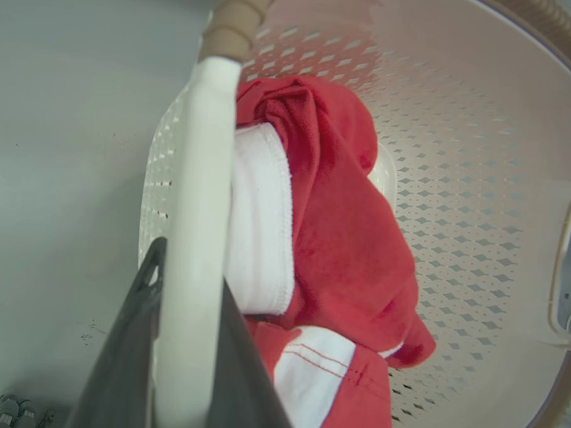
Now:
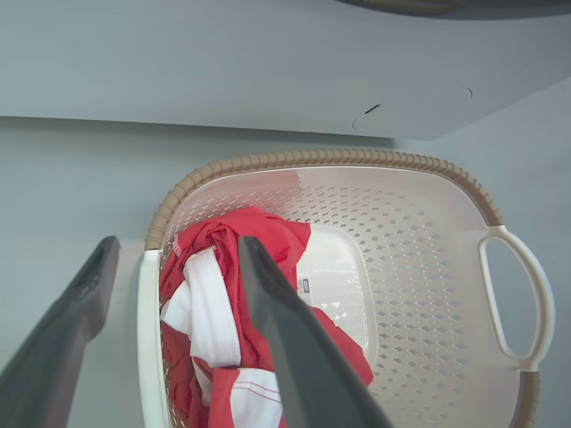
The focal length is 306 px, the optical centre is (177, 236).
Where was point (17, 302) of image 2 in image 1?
[14, 95]
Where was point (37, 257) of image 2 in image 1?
[31, 59]
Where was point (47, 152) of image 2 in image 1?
out of view
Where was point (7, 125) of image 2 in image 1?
out of view
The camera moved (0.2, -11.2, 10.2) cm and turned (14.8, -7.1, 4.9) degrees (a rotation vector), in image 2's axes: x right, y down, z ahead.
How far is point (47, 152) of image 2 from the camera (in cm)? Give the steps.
Same point in image 1: out of view, so can't triangulate
Depth ≈ 30.4 cm
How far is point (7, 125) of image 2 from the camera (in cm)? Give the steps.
Same point in image 1: out of view, so can't triangulate
Depth ≈ 29.6 cm
